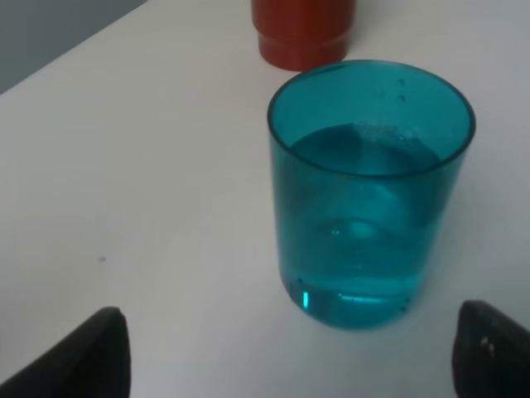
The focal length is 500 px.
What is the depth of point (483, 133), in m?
0.337
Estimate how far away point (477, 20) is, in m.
0.457
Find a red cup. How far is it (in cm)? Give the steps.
Location: (302, 32)
Opposite edges: (259, 35), (348, 35)
Size in pixels = 348 - 259 = 89 px
True size ≈ 7.0 cm
Depth = focal length · true size / size in pixels = 500 · 7.0 / 89 = 39.3 cm
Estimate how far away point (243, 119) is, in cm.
36.2
